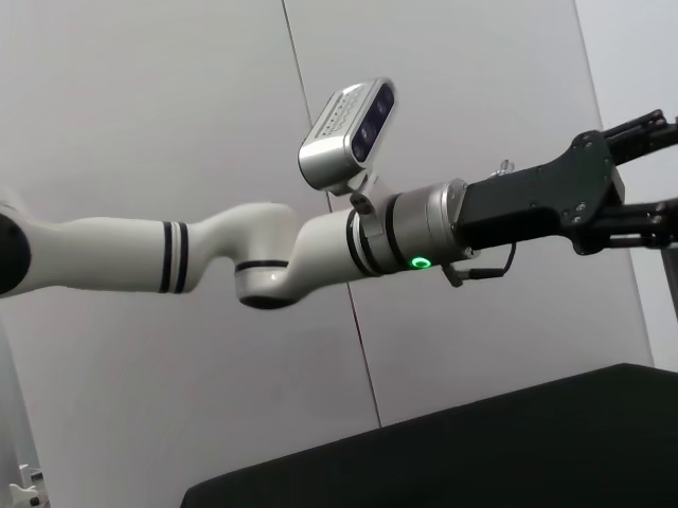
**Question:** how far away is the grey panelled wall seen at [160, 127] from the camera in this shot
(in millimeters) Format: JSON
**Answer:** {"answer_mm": 719}

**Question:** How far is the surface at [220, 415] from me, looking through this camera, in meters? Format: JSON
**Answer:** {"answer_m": 0.714}

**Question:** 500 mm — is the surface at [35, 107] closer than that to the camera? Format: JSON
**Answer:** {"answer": false}

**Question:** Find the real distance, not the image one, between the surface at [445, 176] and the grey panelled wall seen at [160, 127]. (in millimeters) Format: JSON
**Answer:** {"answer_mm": 342}

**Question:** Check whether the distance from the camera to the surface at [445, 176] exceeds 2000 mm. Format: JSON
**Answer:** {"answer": false}

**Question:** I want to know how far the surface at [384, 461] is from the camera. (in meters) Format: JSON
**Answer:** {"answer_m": 0.653}

